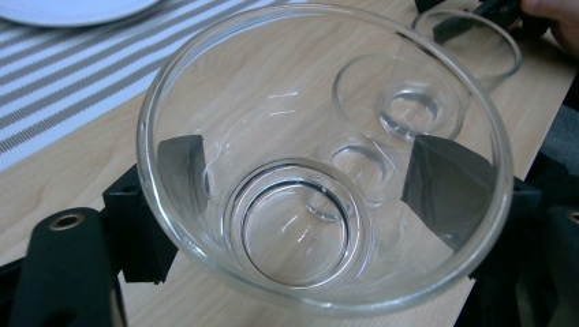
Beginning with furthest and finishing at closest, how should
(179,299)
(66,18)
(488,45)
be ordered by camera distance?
(488,45) → (66,18) → (179,299)

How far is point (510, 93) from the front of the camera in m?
0.304

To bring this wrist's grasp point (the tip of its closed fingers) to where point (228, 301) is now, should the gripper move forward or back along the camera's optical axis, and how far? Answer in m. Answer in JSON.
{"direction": "forward", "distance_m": 0.069}

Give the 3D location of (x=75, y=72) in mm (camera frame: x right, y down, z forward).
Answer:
(-191, -82, 263)

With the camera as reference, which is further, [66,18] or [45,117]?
[66,18]

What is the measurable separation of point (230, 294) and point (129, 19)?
297 millimetres

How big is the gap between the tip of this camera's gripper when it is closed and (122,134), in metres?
0.187

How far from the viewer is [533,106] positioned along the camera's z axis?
11.67 inches

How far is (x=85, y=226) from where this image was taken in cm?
6.6

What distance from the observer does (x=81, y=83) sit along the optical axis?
10.10 inches

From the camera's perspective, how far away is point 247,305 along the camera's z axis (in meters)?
0.177

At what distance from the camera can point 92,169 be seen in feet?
0.704

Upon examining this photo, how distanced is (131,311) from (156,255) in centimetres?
12.3

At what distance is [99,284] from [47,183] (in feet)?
0.674

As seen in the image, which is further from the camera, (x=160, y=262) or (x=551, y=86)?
(x=551, y=86)

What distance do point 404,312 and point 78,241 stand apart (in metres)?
0.185

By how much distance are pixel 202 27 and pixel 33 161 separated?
0.198m

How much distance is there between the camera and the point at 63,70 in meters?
0.264

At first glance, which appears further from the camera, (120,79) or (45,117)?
(120,79)

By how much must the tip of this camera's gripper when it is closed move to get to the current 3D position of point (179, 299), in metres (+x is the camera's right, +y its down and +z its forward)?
(-0.070, 0.085, 0.068)

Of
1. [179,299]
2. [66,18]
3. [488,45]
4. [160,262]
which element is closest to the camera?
[160,262]

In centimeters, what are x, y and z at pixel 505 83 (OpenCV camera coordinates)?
(22.9, -8.5, 31.2)

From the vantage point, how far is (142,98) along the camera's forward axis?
254mm

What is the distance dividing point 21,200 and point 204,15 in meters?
0.243

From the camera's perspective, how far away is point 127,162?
220 mm

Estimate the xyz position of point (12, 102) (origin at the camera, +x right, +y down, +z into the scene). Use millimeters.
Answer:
(-225, -50, 239)

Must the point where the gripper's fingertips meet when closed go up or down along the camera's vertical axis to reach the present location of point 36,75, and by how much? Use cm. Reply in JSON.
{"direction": "up", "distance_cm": 7.3}
